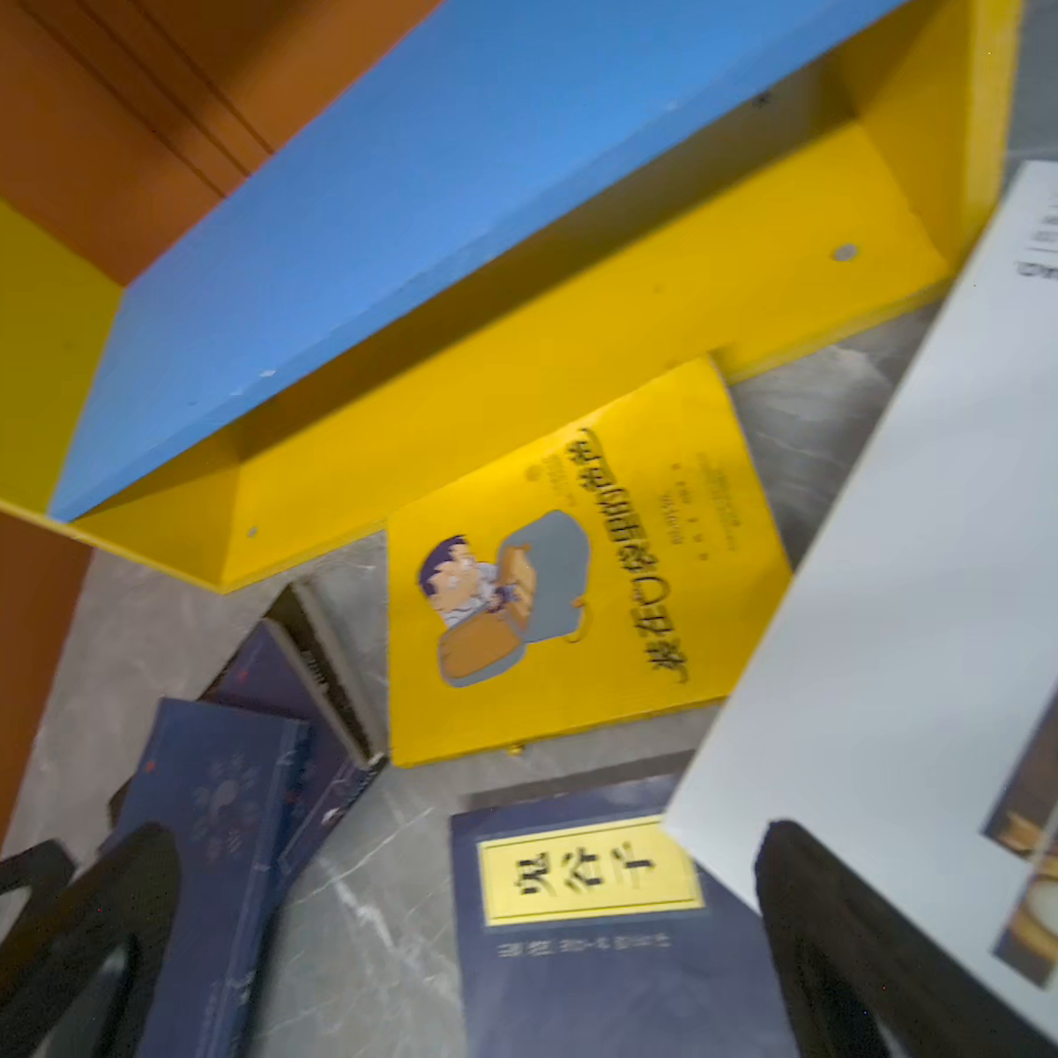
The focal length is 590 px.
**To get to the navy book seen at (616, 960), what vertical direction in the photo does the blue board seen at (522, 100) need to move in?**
down

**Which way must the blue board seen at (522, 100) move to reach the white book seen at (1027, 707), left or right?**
right

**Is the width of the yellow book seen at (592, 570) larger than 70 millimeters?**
yes

